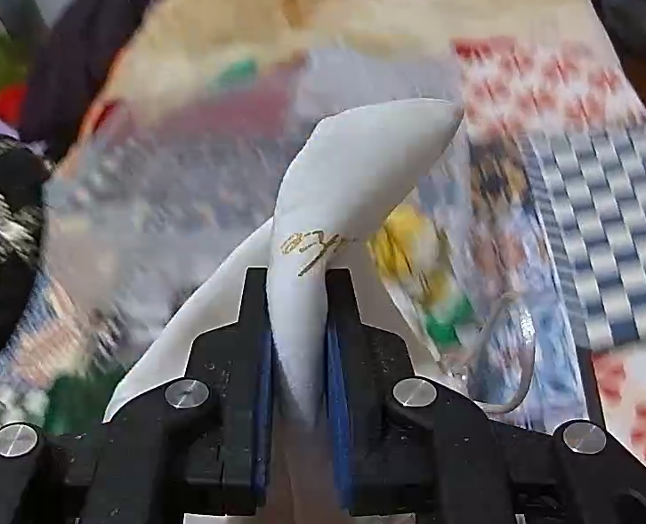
Q: How far from the camera would you say the spot at pixel (199, 25) is? Reply in plain English.
A: About 30.0 inches.
Q: distance from camera to the spot at pixel (155, 286)? Reply in plain English.
A: 14.1 inches.
Q: Give me the depth of the spot at pixel (177, 404). Reply in plain English.
A: It's about 3.1 inches away.
Q: depth from camera for the spot at pixel (172, 360)
Reply in plain English.
A: Roughly 4.4 inches.
Q: What is the direct line distance between the spot at pixel (177, 404) and the spot at pixel (440, 7)? Reply in plain English.
A: About 25.7 inches, straight-line.
Q: how far is it the spot at pixel (155, 286) to the spot at pixel (158, 219)
Reply in plain English.
A: I get 2.7 inches.
Q: I need to know which is nearer the camera, the spot at pixel (158, 219) or the spot at pixel (10, 232). Reply in plain English.
A: That's the spot at pixel (10, 232).
